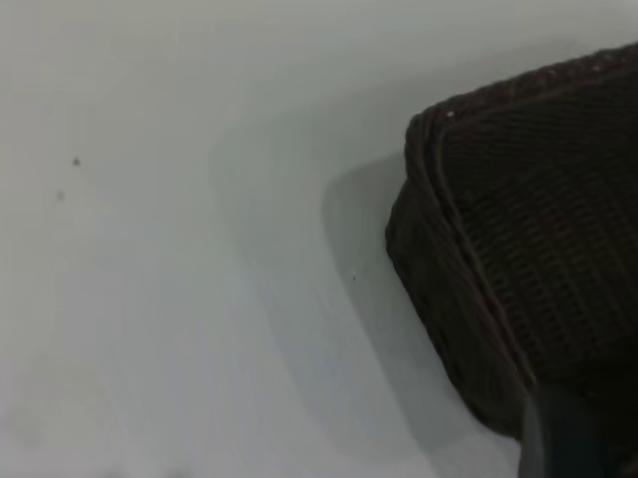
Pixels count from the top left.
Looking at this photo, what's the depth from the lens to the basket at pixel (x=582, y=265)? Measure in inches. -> 19.1 in
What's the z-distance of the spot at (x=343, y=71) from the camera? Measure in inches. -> 19.7 in
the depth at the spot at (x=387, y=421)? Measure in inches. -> 16.8 in
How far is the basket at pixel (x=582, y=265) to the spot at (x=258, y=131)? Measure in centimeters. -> 21.1 cm
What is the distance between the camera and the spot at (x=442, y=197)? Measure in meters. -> 0.361 m
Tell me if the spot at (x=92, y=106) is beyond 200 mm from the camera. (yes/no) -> Yes
